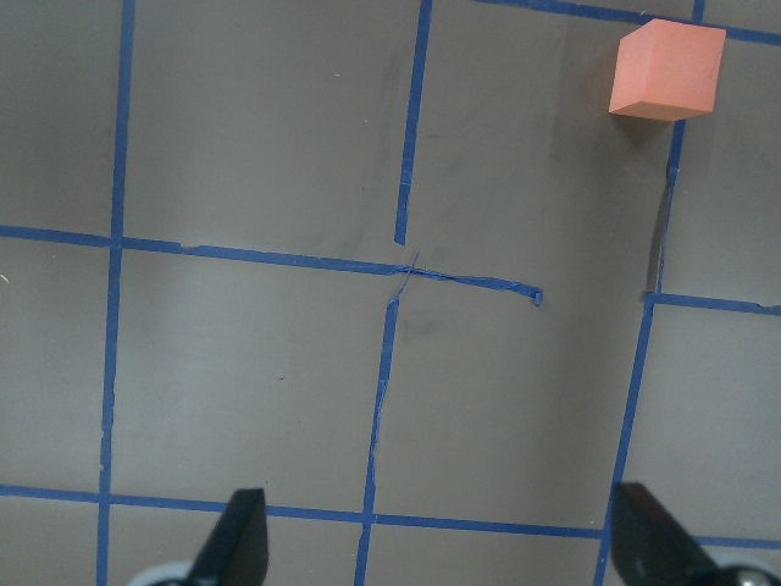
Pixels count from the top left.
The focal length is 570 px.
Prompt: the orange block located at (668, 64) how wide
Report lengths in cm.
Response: 7.8 cm

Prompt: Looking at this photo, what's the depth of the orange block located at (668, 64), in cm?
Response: 43.3 cm

